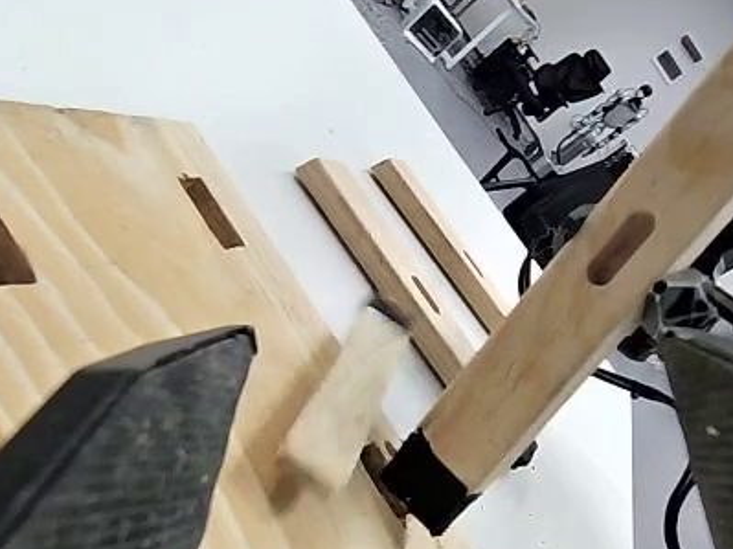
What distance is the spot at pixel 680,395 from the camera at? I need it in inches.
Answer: 3.2 in
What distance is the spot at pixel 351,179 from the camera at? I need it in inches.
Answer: 15.4 in
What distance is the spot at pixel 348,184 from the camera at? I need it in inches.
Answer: 14.9 in
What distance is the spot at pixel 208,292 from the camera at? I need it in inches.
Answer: 9.0 in
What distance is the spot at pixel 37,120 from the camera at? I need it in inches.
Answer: 8.6 in
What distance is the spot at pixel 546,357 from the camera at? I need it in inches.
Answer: 8.2 in
